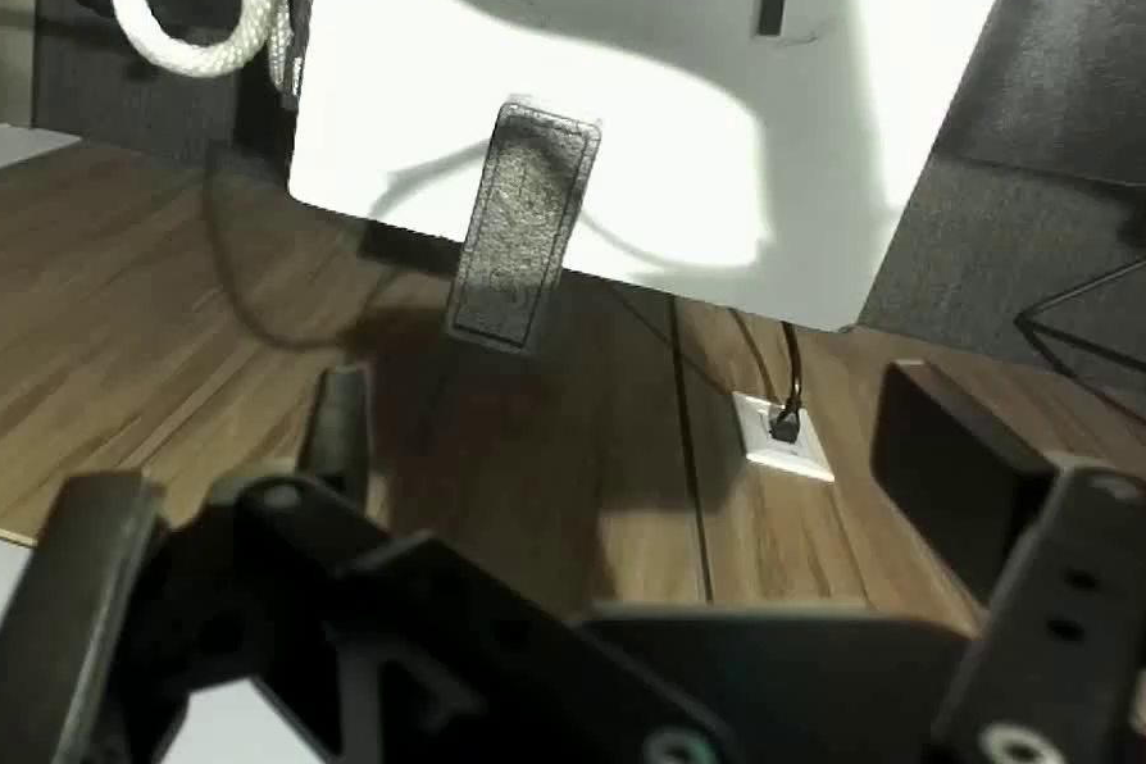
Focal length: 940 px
Give your best guess for how wide the thing located at column 524, row 226 is.
=> 48 millimeters wide.
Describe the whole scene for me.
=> A black gripper reaches in from the bottom of the view, over a brown wood-grain surface. Above it is a white panel or board with a dark, leathery-looking strap or tab hanging over its edge, with dark grey material on either side. A white loop of rope is at the top left, and a black cord is plugged into a white outlet on the right.
What's the span of the thing located at column 524, row 226 along its longest direction?
=> About 119 millimeters, I think.
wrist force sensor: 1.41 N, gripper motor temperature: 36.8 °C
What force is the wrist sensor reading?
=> The wrist force sensor reads 1.41 N.
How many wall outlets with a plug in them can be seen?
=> Just one.
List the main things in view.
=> Black gripper, white panel, dark textured strap or tab, white rope loop, white outlet, black plug and cord, wood-grain surface
